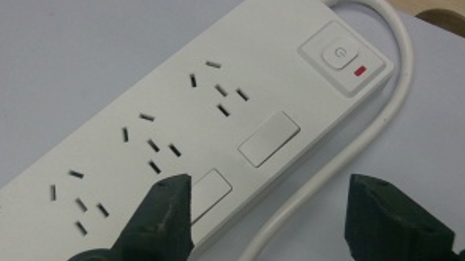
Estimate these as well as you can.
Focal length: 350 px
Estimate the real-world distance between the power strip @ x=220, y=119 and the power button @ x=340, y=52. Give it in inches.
About 2.8 in.

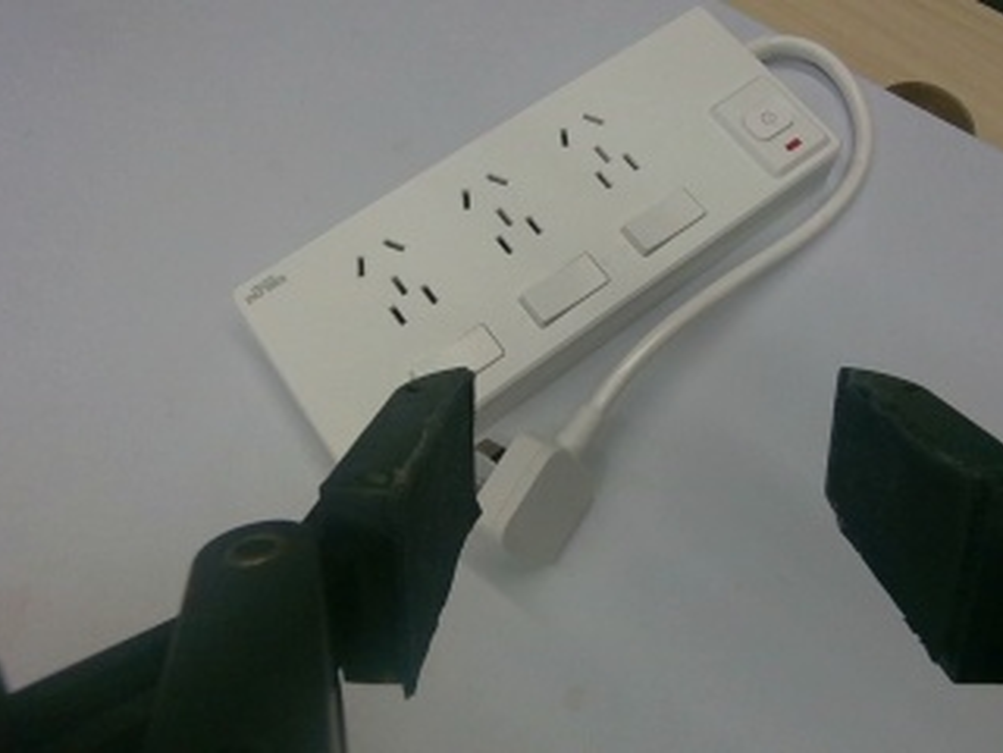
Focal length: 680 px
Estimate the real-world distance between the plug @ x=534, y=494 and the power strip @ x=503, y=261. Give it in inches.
About 3.3 in.

